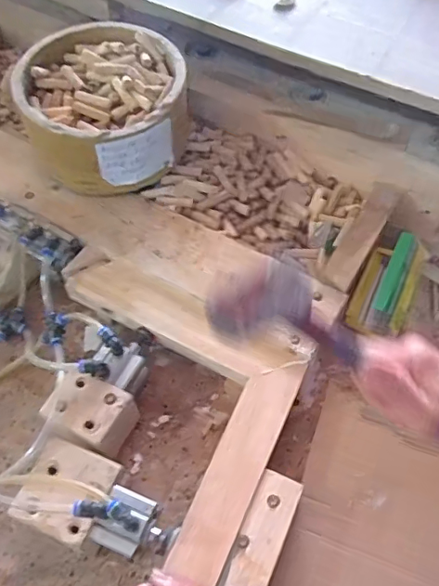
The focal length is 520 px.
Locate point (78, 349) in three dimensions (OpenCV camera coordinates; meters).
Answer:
(-0.179, 0.072, 0.662)

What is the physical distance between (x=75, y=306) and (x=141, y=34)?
372 millimetres

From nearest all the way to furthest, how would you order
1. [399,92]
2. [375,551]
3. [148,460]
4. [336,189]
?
[375,551]
[148,460]
[399,92]
[336,189]

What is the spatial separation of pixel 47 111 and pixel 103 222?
0.15 metres

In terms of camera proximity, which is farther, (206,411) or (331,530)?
(206,411)

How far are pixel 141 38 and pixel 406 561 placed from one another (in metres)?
0.70

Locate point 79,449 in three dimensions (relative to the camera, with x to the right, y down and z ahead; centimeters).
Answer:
(-14.1, 15.7, 52.3)

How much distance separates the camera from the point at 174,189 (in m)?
0.72

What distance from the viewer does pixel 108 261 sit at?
2.202ft

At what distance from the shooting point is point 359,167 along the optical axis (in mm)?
711

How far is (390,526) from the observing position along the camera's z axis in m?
0.53

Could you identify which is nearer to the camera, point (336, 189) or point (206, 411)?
point (206, 411)

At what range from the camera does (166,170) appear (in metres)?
0.73

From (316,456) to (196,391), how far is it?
0.16 metres

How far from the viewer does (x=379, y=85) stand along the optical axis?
662mm

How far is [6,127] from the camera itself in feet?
2.75

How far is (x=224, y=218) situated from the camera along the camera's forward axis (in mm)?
708

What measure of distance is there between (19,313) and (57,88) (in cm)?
30.5

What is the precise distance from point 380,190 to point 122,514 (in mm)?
525

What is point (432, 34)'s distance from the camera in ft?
2.38

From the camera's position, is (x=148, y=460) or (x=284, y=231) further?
(x=284, y=231)

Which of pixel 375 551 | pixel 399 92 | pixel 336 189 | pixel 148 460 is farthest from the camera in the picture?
pixel 336 189

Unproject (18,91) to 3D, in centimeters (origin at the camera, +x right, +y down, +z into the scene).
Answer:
(-24.6, -24.6, 64.8)
